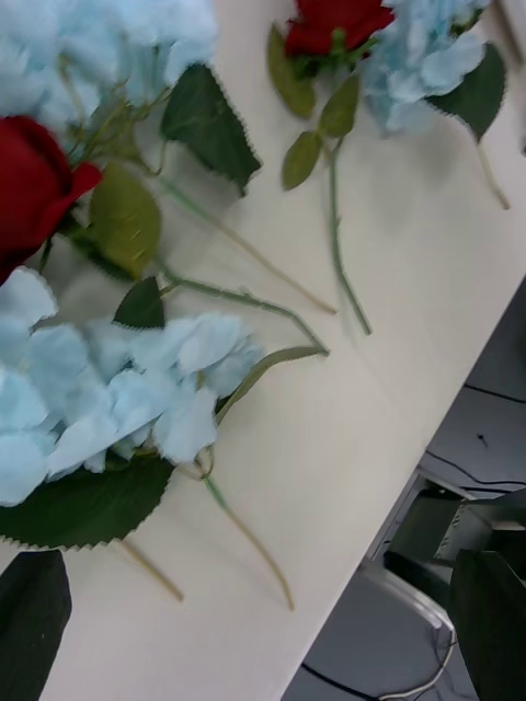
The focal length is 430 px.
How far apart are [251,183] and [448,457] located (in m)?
1.666

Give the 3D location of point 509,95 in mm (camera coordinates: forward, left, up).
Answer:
(577, -337, 347)

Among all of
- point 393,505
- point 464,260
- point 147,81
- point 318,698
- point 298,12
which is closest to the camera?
point 147,81

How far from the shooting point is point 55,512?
22.8 centimetres

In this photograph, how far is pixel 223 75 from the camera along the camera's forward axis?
0.343 meters

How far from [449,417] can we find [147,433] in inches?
67.43

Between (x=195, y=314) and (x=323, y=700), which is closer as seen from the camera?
(x=195, y=314)

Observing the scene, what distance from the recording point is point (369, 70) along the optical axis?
42.0cm

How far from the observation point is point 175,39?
9.98 inches

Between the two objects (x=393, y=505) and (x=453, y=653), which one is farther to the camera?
(x=453, y=653)

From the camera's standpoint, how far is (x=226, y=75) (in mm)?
345

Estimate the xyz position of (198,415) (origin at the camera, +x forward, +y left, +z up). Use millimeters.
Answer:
(247, 36, -37)

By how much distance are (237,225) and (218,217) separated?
0.017 m

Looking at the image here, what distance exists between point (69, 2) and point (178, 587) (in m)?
0.371

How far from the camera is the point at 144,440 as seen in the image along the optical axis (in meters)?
0.252

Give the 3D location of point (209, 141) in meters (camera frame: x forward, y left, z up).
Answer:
(0.271, 0.032, 0.133)

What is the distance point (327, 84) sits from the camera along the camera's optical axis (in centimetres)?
40.2

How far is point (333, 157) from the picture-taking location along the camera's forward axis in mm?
398

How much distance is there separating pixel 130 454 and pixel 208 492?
9.6 centimetres

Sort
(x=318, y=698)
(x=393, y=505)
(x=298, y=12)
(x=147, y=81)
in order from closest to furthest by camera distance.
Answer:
(x=147, y=81), (x=298, y=12), (x=393, y=505), (x=318, y=698)

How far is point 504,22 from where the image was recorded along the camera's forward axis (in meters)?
0.568

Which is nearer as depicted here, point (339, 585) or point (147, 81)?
point (147, 81)

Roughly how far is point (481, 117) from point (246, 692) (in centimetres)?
53.5
